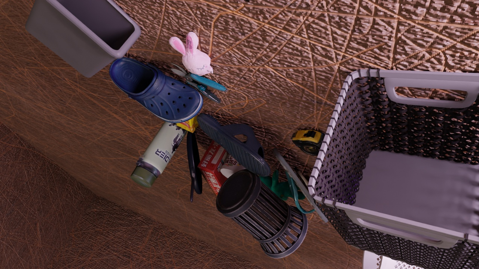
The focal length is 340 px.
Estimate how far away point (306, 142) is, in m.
0.78
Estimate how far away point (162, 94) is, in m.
0.79
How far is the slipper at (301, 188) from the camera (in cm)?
95.8
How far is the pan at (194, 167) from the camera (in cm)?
97.2
